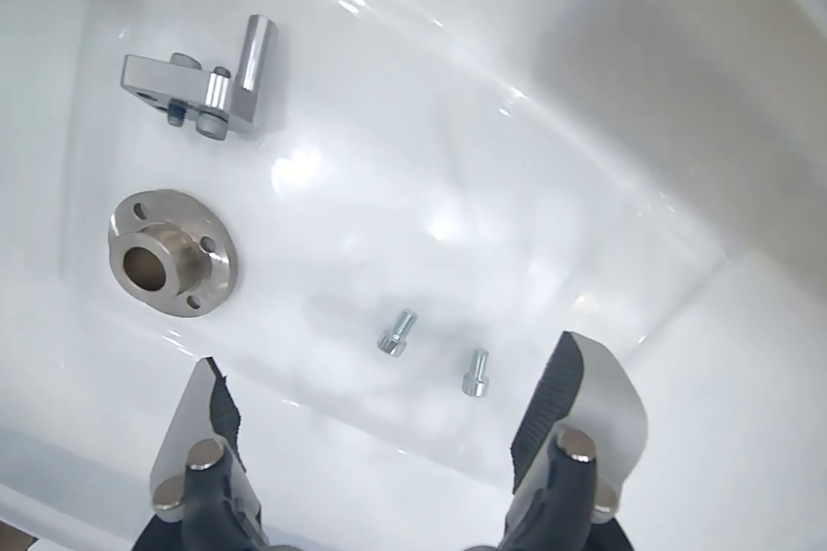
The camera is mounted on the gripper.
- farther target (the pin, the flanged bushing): the flanged bushing
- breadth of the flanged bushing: 5.0 cm
